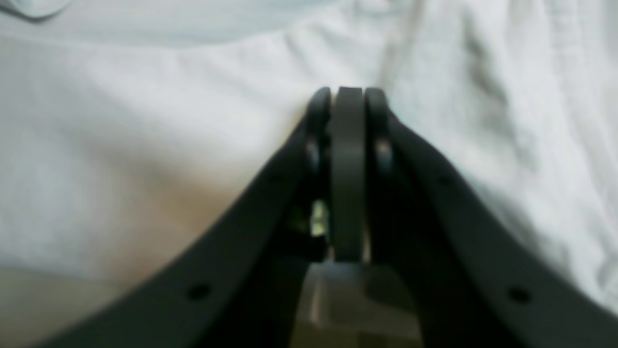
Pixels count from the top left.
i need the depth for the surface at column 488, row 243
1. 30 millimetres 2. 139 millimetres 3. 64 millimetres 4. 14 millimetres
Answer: 3. 64 millimetres
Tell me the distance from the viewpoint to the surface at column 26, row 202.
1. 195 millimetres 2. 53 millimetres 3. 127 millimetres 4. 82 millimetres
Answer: 3. 127 millimetres
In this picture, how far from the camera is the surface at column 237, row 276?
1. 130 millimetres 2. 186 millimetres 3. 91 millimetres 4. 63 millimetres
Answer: 4. 63 millimetres
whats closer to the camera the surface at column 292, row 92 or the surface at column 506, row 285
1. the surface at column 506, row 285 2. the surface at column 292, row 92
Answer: 1. the surface at column 506, row 285
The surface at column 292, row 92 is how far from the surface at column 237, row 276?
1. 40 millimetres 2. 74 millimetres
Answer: 2. 74 millimetres
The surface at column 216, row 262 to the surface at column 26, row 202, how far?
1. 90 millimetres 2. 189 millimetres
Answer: 1. 90 millimetres
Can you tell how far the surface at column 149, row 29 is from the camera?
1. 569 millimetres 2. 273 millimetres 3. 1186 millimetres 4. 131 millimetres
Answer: 4. 131 millimetres
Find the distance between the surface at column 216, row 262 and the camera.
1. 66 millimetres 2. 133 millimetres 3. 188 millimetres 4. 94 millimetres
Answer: 1. 66 millimetres
